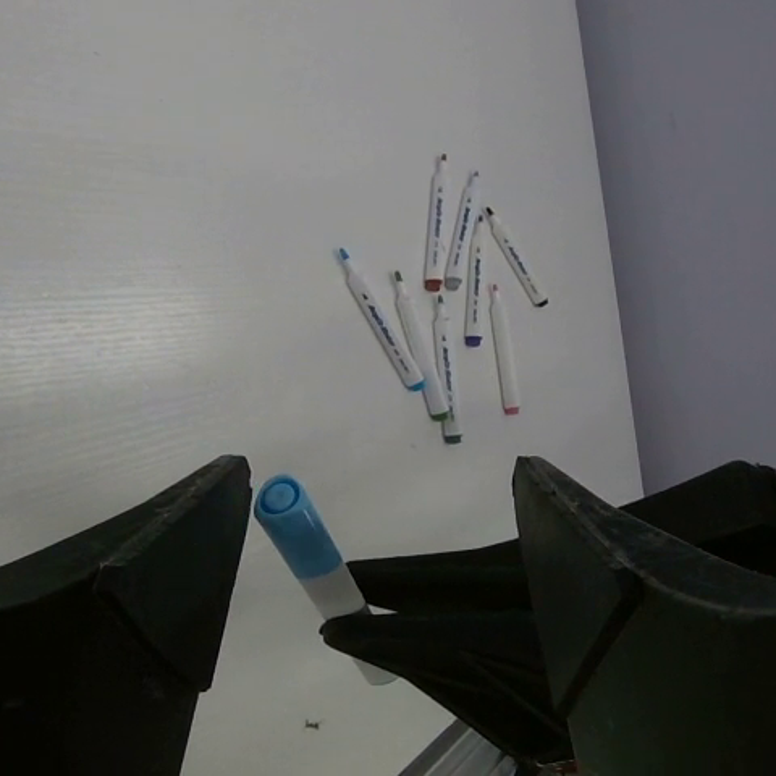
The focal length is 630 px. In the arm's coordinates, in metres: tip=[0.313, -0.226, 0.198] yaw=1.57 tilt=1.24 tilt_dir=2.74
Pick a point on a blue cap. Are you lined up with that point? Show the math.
Blue cap: at (288, 516)
Where the gripper would land, going straight down: (70, 483)
Offset right in the picture: about -0.019 m, ignoring height (the point only appears right of the landing spot because of the viewpoint)
Offset up in the picture: about -0.012 m
Picture right, in the arm's axes = (cos(yaw), sin(yaw)) = (cos(1.57), sin(1.57)) = (0.001, 1.000)
Picture up, in the arm's axes = (-sin(yaw), cos(yaw)) = (-1.000, 0.001)
Move = offset right * picture right + offset up * picture up = -0.019 * (0.001, 1.000) + (-0.012) * (-1.000, 0.001) = (0.012, -0.019) m
New position = tip + move = (0.313, -0.226) + (0.012, -0.019) = (0.325, -0.245) m
Length of the move = sqrt(0.012^2 + (-0.019)^2) = 0.022 m
Lined up (within 0.02 m)? 0.022 >= 0.02, so no
